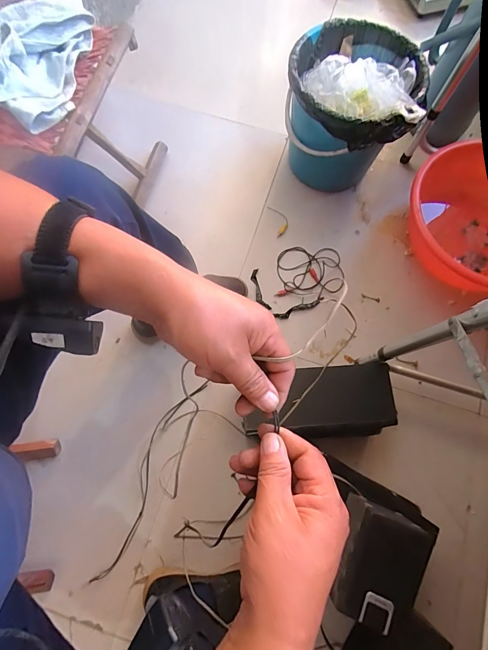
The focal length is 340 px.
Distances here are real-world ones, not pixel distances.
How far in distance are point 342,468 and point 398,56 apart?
817 millimetres

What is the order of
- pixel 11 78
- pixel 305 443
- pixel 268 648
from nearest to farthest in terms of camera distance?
pixel 268 648
pixel 305 443
pixel 11 78

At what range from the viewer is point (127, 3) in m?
0.96

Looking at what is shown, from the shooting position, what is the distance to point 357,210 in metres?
0.85

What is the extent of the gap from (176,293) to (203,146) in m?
0.81

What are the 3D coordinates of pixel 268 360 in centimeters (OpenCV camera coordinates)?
(2.0, 2.9, 27.4)

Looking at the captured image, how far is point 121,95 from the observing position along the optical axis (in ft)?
3.18

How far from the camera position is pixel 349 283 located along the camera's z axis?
0.81 metres

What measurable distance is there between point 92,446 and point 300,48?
92.3 centimetres

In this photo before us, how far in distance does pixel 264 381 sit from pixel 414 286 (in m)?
0.68

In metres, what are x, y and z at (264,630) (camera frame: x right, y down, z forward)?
(0.012, 0.175, 0.192)

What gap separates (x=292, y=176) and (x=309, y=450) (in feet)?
2.48

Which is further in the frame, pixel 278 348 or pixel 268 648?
pixel 278 348

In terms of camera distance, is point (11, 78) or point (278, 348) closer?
point (278, 348)

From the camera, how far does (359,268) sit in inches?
32.12

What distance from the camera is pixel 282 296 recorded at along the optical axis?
79.4 cm

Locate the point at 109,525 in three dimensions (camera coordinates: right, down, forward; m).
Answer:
(-0.268, 0.400, 0.668)

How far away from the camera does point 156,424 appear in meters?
0.72

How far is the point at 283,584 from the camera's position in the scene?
20.1cm

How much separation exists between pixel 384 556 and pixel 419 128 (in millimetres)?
882

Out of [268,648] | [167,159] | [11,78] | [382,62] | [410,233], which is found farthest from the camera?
[167,159]

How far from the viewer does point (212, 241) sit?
843 millimetres

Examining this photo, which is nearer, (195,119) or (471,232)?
(471,232)
